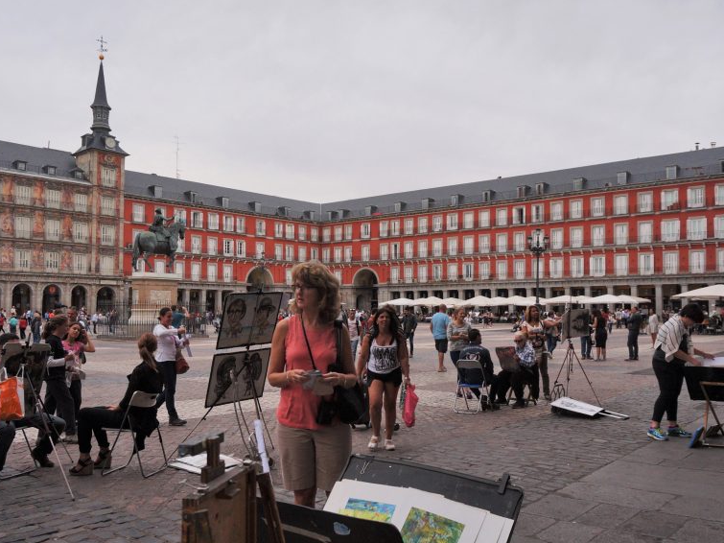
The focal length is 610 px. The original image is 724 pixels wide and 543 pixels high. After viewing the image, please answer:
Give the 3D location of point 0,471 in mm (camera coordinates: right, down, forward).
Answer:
(-3212, 1777, 5364)

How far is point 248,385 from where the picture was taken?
234 inches

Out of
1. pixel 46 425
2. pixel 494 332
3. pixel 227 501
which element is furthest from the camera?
pixel 494 332

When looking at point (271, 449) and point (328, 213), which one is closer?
point (271, 449)

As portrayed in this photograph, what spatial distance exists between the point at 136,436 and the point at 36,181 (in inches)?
2003

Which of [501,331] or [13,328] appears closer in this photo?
[13,328]

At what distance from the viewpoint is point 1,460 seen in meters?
5.24

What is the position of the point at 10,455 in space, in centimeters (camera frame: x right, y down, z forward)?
(-361, 188, 619)

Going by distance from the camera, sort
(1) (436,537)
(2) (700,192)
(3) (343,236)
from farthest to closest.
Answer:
(3) (343,236) → (2) (700,192) → (1) (436,537)

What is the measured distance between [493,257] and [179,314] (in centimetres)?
4025

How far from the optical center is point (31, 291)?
1908 inches

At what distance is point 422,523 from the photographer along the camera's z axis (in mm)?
2213

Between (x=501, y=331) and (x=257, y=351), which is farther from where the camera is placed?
(x=501, y=331)

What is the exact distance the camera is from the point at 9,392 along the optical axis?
5228 mm

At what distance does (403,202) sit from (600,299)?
32897mm

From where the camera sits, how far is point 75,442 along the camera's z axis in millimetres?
6785

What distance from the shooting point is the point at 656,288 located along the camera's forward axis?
4665 cm

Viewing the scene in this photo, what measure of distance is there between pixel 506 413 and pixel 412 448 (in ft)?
9.45

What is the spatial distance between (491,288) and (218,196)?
93.9 ft

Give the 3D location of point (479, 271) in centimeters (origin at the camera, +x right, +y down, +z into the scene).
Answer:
(1074, 7, 5608)

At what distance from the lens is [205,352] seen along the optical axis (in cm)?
2013

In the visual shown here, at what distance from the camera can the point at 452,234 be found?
57.8 m

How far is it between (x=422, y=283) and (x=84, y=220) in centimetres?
3054
